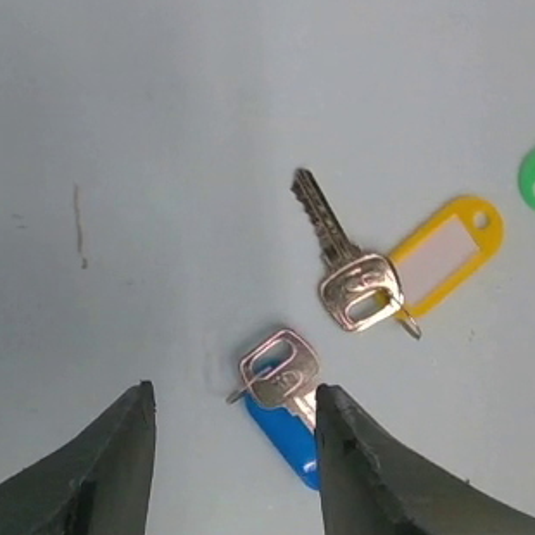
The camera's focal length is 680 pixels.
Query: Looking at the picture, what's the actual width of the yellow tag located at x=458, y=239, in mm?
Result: 22 millimetres.
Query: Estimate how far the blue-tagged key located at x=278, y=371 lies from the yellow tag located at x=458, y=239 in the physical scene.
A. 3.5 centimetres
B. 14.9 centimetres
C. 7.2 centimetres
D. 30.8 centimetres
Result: C
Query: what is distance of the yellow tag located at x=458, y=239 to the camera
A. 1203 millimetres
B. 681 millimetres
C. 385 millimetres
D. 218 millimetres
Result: D
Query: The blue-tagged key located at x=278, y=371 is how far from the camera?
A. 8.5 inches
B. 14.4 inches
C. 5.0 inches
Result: A
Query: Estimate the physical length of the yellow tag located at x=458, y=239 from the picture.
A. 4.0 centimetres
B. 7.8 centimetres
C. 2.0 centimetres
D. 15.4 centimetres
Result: A
